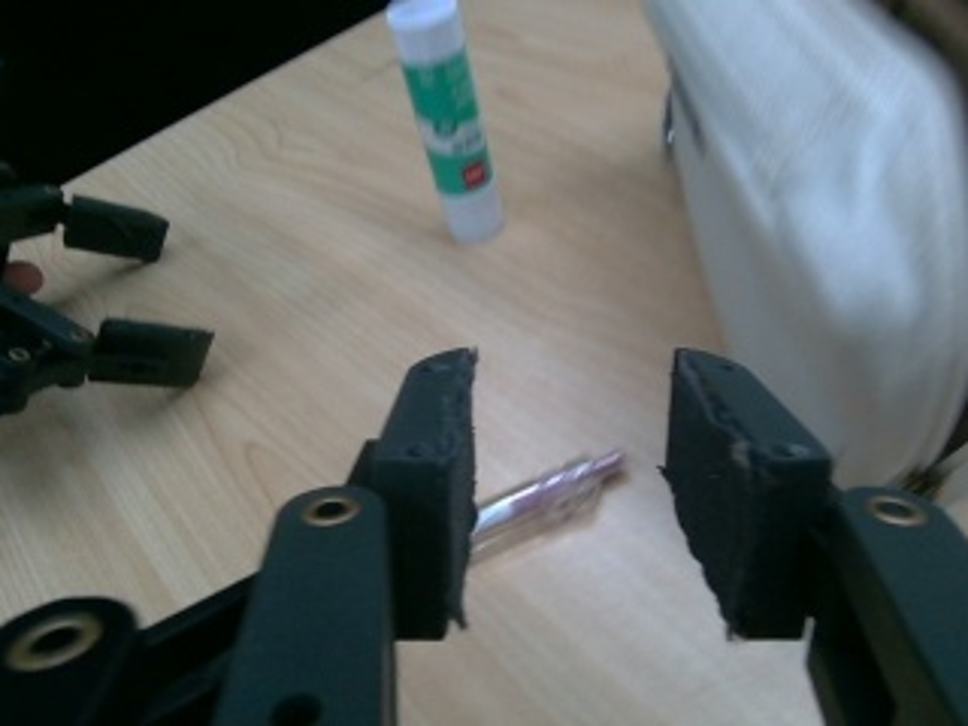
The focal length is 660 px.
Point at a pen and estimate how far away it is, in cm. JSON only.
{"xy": [546, 491], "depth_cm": 19.8}
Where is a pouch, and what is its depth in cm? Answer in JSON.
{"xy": [848, 258], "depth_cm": 12.0}
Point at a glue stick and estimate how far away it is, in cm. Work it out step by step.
Pixel: (446, 113)
Edge pixels: (419, 126), (480, 110)
Apparent size = sqrt((480 - 419)**2 + (126 - 110)**2) = 63 px
Physical size ~ 2.4 cm
Distance = focal length * physical size / apparent size = 660 * 2.4 / 63 = 25.1 cm
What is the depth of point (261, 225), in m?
0.324
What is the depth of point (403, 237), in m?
0.300
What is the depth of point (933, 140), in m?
0.118
